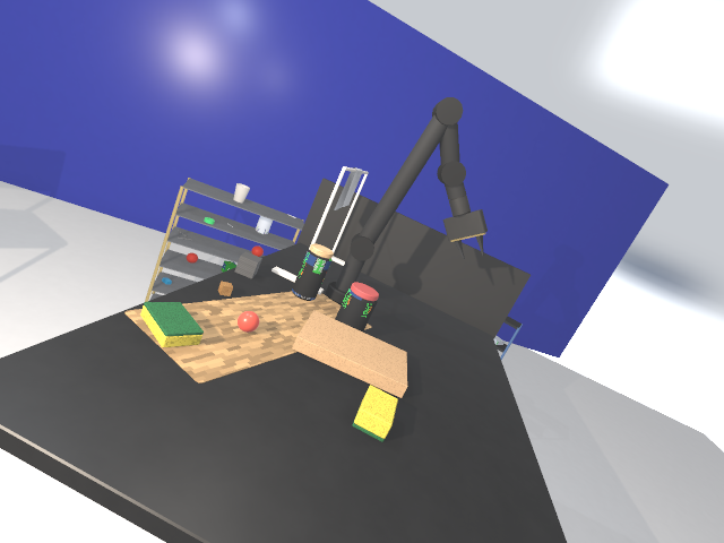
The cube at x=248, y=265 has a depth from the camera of 108.2 cm.
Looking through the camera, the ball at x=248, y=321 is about 80.4 cm away.
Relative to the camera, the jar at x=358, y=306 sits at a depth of 98.5 cm.
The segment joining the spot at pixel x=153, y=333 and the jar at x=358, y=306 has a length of 45.2 cm.
